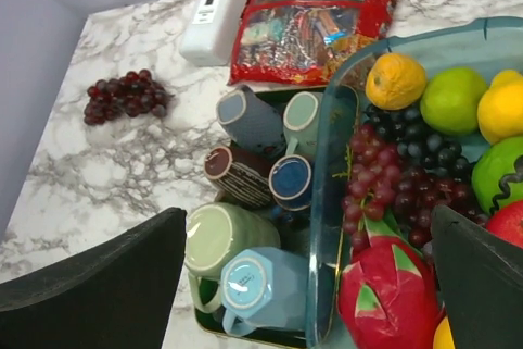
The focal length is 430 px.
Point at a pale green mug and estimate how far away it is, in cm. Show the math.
Location: (220, 228)
Endpoints: (188, 277), (252, 213)
Apparent size = √((252 - 188)² + (277 - 213)²) = 91 px
Physical size ≈ 9.7 cm
Distance = focal length · physical size / apparent size = 430 · 9.7 / 91 = 45.8 cm
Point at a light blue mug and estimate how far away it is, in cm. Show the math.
Location: (264, 279)
Endpoints: (223, 293), (306, 288)
Apparent size = √((306 - 223)² + (293 - 288)²) = 83 px
Physical size ≈ 7.8 cm
Distance = focal length · physical size / apparent size = 430 · 7.8 / 83 = 40.4 cm
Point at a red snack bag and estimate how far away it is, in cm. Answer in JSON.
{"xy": [313, 11], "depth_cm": 57.8}
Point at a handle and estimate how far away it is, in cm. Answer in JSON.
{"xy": [230, 325], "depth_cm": 43.6}
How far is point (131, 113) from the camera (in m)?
0.668
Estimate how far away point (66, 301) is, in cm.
7.9
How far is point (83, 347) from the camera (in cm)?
8.4
